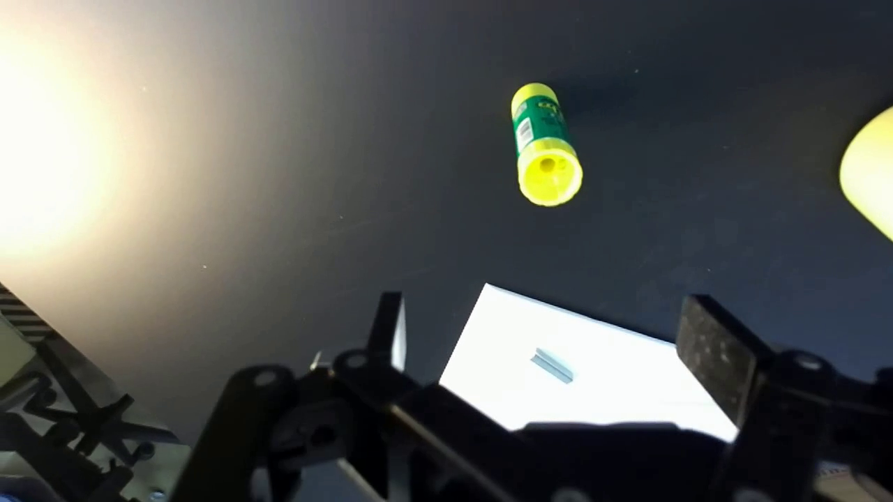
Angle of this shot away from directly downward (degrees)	34
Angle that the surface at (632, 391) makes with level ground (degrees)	1
